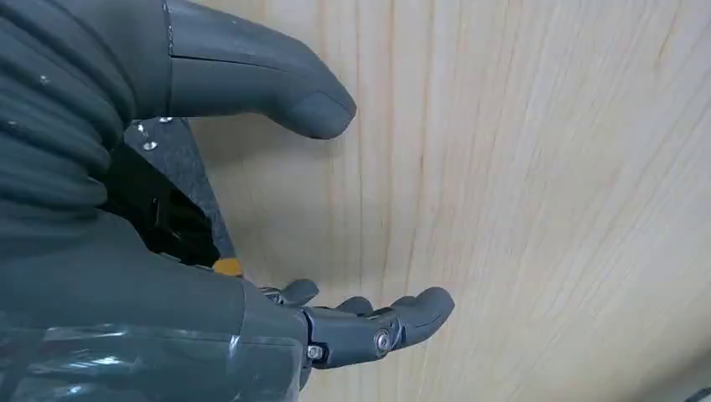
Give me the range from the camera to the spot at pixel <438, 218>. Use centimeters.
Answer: about 17.8 cm
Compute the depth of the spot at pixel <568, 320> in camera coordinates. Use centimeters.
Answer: about 27.5 cm
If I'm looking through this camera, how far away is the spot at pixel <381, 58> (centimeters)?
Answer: about 12.4 cm
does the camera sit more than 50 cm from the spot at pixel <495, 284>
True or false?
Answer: false
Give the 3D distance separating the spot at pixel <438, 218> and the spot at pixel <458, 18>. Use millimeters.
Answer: about 91 mm
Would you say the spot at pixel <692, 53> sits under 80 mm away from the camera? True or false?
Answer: false
